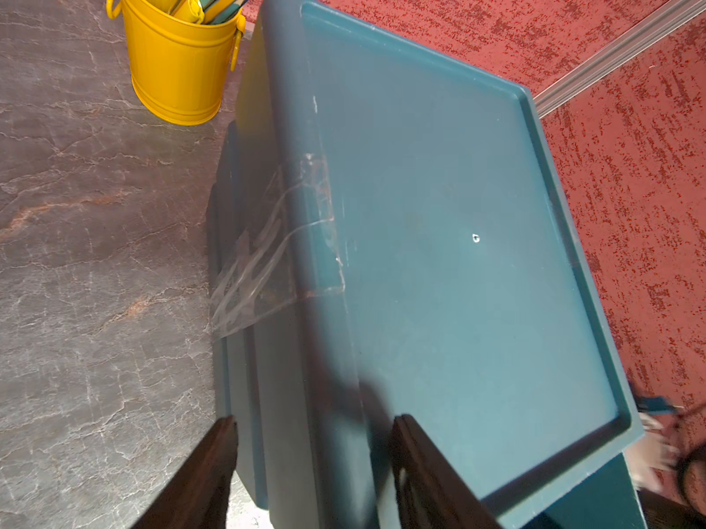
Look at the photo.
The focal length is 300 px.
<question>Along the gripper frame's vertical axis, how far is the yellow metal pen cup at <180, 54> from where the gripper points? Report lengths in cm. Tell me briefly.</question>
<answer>Shift 12.2cm up.</answer>
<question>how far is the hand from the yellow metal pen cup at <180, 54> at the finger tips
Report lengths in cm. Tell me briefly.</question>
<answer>29.0cm away.</answer>
